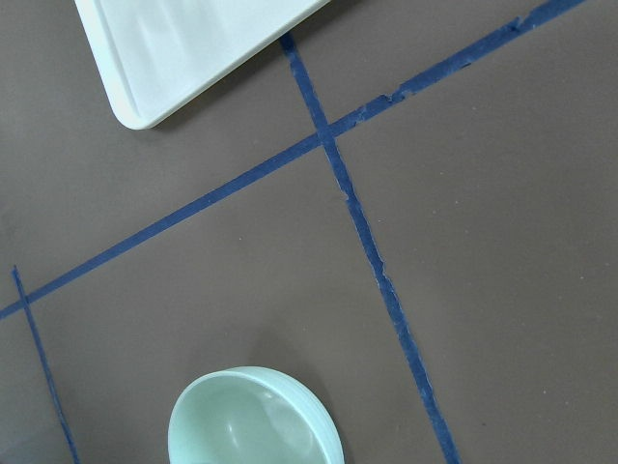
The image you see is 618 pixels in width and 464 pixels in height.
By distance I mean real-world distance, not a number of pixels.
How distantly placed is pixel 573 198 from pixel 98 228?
38.9 cm

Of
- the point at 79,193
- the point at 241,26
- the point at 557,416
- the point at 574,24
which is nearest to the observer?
the point at 574,24

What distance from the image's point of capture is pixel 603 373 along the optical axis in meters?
0.248

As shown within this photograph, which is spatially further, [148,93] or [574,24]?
[148,93]

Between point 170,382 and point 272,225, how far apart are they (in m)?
0.181

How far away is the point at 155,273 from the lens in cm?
39.5

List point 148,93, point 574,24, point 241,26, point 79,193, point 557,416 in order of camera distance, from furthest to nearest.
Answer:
point 79,193
point 148,93
point 241,26
point 557,416
point 574,24

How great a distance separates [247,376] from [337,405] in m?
0.075

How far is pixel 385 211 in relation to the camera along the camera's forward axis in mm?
295

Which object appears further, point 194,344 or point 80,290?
point 80,290

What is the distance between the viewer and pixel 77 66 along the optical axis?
41.4cm

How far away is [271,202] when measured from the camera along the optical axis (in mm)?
334

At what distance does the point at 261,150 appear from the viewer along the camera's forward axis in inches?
13.16

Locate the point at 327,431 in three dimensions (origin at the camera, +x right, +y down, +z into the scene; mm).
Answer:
(11, 129, 287)

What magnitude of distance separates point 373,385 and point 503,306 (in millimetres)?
104

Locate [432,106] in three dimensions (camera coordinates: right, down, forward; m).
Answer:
(0.075, -0.076, 0.276)

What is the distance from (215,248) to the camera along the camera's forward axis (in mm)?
363

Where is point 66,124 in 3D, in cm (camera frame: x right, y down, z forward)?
(-23.5, -10.2, 43.0)

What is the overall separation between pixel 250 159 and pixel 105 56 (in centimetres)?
16.9

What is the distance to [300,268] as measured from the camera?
328mm

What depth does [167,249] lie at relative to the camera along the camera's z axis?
15.20 inches

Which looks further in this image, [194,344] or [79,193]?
[79,193]

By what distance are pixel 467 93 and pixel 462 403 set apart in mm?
193
